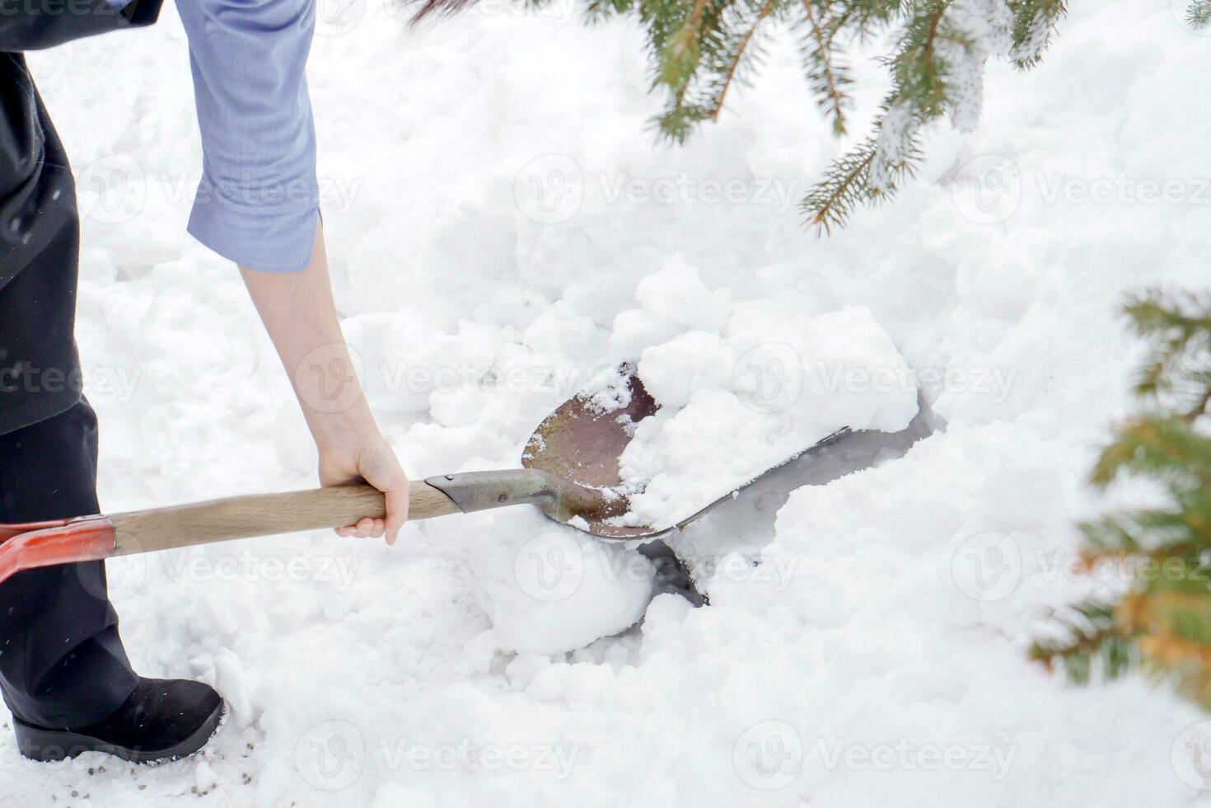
the black boot at pixel (137, 725) depth from viewpoint ... 123cm
the black boot at pixel (137, 725) / the metal shovel blade at pixel (577, 470) larger ... the metal shovel blade
the black boot at pixel (137, 725) width estimate ... 10cm
distance camera to the metal shovel blade at pixel (577, 470) ... 141cm
